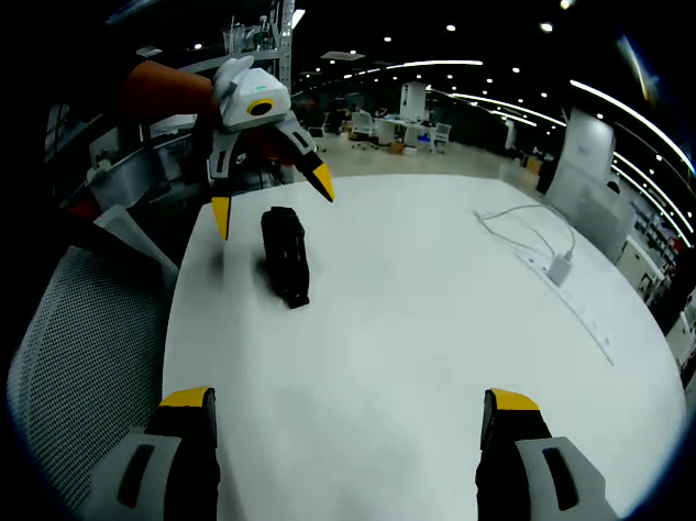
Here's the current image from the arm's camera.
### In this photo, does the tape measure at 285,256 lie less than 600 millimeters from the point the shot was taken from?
yes

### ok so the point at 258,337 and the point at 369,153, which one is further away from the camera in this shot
It would be the point at 369,153.

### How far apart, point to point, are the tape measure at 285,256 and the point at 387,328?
I'd say 131 millimeters.

